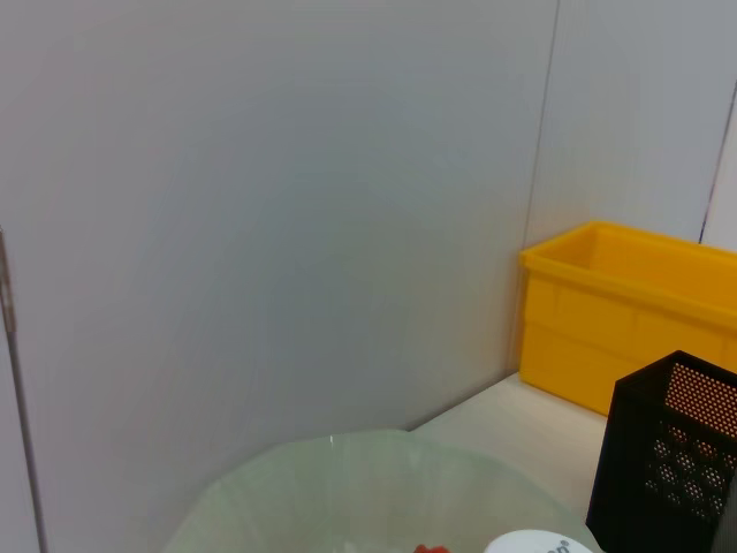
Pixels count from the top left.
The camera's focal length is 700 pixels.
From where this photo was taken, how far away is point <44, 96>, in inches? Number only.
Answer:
10.8
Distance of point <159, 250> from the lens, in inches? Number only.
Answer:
13.0
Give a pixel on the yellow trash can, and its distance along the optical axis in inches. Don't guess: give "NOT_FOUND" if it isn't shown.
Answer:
<622, 307>, 20.4 inches
